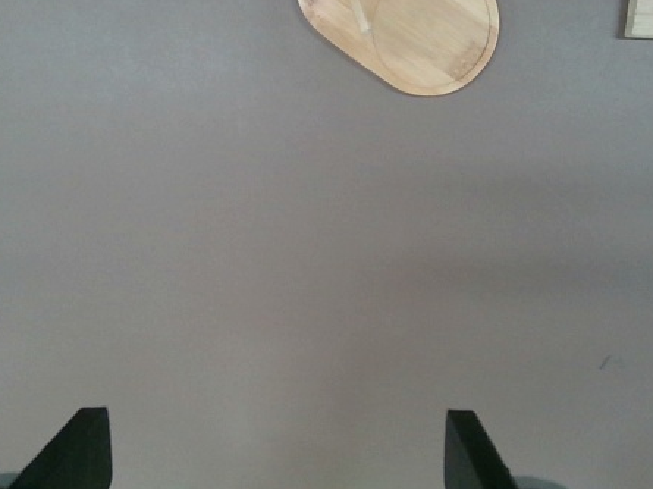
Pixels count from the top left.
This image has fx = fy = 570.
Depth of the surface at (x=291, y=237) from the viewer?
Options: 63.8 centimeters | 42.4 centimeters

63.8 centimeters

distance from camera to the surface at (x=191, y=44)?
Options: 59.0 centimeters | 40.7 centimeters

59.0 centimeters

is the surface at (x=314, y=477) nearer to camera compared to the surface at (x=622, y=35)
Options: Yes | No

No

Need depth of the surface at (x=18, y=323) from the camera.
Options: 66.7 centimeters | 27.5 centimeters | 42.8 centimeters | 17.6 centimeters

66.7 centimeters

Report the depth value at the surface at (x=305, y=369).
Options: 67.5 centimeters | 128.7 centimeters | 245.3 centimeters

67.5 centimeters

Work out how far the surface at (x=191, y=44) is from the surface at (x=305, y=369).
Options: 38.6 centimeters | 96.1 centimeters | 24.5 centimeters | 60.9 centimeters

38.6 centimeters

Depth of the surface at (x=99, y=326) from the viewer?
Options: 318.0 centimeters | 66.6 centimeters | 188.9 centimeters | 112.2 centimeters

66.6 centimeters

